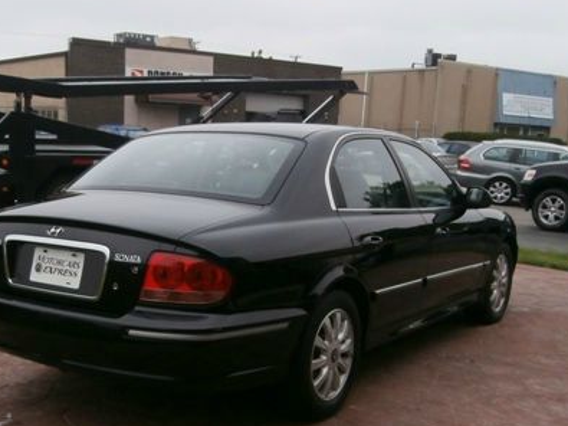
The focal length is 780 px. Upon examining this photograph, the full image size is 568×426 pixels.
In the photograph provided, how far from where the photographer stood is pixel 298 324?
3.69m

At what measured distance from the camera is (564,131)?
54105 millimetres

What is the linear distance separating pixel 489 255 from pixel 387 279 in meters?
1.90

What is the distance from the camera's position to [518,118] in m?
49.8

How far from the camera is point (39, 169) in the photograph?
9355mm

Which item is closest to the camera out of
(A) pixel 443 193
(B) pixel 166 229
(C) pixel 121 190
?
(B) pixel 166 229

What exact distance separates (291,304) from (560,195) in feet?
36.0

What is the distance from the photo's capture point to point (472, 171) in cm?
1846

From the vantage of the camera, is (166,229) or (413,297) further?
(413,297)

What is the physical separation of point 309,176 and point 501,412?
171 cm

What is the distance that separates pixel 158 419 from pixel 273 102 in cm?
3744

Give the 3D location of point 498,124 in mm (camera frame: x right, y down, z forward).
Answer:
(12966, -5346, 48696)

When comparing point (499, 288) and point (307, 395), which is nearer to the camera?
point (307, 395)

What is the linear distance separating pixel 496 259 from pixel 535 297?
1.54m

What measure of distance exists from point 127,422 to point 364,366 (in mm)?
1845

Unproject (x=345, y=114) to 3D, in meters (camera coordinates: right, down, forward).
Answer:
(3.87, -6.22, 49.89)

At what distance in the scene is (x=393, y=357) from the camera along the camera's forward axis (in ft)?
17.7

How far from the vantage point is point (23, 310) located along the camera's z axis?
3.56 metres

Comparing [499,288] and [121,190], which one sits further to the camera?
[499,288]

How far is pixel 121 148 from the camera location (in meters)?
4.87

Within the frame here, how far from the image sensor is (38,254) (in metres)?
3.61

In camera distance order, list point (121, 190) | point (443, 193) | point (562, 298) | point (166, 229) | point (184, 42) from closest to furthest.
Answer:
point (166, 229), point (121, 190), point (443, 193), point (562, 298), point (184, 42)

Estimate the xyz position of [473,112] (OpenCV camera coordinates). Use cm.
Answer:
(1121, -590, 4744)
